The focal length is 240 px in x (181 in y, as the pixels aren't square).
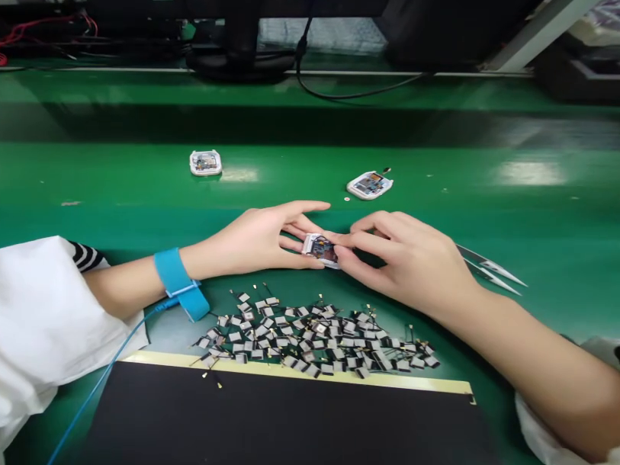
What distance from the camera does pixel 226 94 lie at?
46.1 cm

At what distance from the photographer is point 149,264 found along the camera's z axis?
144mm

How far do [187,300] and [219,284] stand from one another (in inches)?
1.52

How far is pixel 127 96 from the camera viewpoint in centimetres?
42.8

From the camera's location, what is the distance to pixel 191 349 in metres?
0.158

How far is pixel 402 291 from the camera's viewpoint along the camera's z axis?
0.665 feet

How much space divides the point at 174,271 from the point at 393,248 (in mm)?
159

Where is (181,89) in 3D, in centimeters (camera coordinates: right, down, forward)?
(-25.1, -38.1, 43.3)

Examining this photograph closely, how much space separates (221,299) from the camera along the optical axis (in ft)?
0.627

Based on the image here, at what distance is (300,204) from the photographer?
210mm

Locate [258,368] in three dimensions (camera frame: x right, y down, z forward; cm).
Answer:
(-3.7, 13.4, 16.7)

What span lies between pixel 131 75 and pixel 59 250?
52.3cm

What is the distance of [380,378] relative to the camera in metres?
0.193

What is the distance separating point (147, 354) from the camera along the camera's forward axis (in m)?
0.147

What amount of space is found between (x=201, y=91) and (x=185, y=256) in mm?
503

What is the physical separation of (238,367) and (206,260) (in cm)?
10.8

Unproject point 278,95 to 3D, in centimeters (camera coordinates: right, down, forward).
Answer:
(-6.6, -36.2, 48.8)
